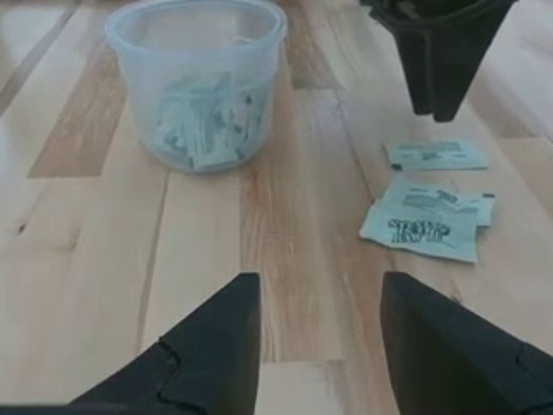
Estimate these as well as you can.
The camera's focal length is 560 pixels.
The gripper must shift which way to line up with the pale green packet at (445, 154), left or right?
right
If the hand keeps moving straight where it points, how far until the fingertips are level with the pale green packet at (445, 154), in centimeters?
26.2
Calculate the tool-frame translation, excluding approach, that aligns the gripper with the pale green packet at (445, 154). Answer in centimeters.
right: 10.6 and down: 4.8
